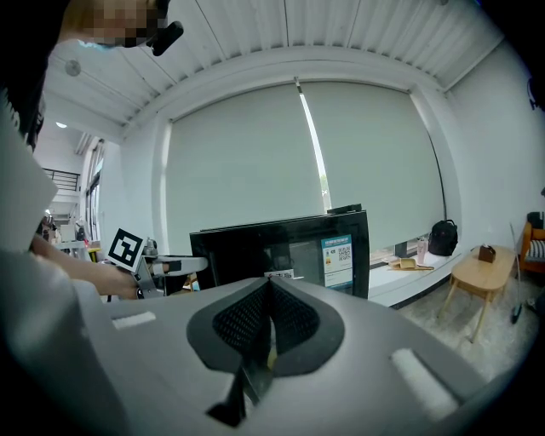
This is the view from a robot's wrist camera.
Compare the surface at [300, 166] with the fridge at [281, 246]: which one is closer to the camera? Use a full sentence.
From the camera's viewpoint, the closer of the surface at [300, 166] and the fridge at [281, 246] is the fridge at [281, 246].

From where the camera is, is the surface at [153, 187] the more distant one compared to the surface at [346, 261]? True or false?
true

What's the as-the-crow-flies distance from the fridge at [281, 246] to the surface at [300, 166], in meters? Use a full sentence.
distance from the fridge at [281, 246] to the surface at [300, 166] is roughly 1.024 m

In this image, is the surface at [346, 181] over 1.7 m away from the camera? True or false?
false

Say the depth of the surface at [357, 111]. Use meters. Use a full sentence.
In this image, the depth of the surface at [357, 111] is roughly 1.038 m.

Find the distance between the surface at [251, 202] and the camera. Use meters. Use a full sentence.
In camera coordinates, the surface at [251, 202] has a depth of 1.169 m.

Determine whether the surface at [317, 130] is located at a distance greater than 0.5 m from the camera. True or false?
true

